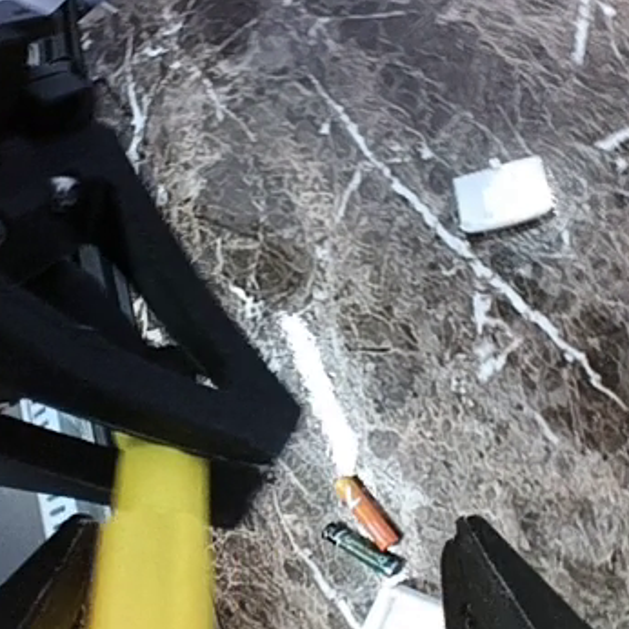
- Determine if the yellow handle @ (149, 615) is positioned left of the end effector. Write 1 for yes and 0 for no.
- 1
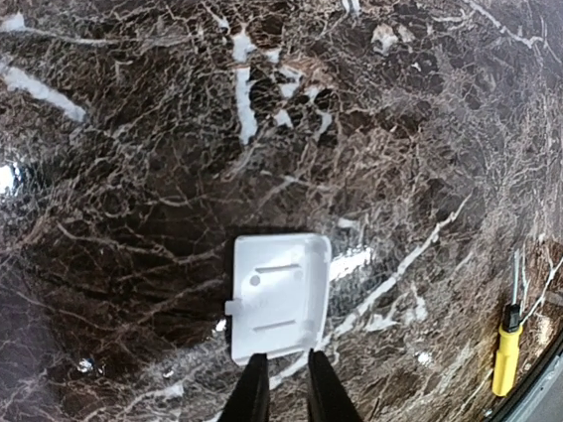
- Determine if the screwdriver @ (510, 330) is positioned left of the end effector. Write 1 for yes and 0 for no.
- 0
